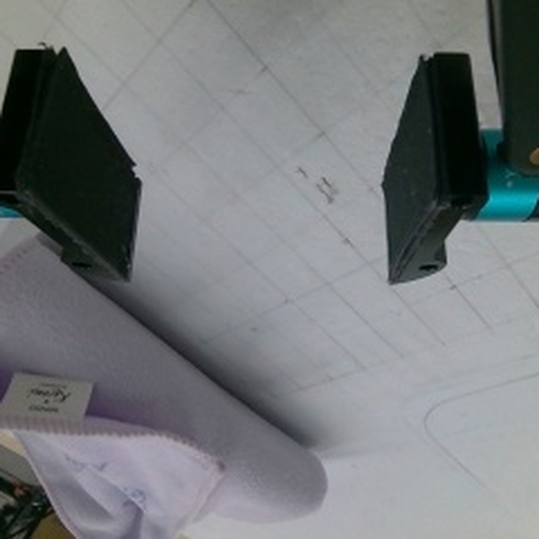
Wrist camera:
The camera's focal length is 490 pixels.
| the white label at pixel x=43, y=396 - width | 0.016 m |
